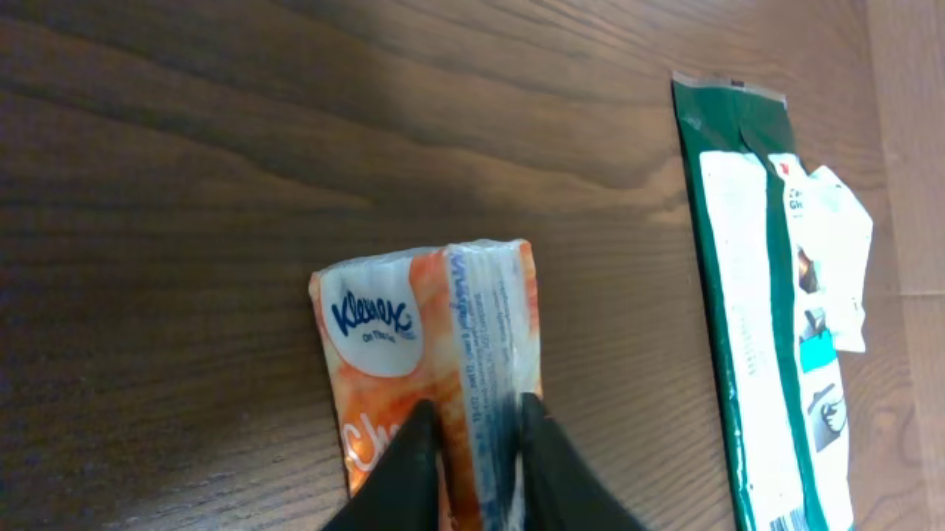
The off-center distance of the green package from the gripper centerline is 15 cm to the right.
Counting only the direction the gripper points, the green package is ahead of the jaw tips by 19 cm.
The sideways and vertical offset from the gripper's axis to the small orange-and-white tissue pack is 1 cm to the left and 3 cm up.
